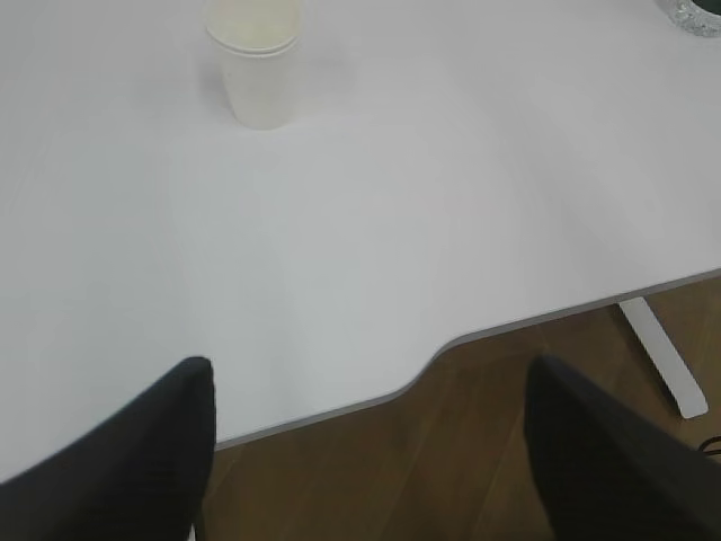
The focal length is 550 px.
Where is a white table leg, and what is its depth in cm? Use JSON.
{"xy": [665, 356], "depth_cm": 115.5}
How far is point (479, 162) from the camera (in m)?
0.467
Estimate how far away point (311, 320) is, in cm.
38.2
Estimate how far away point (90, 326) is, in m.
0.368
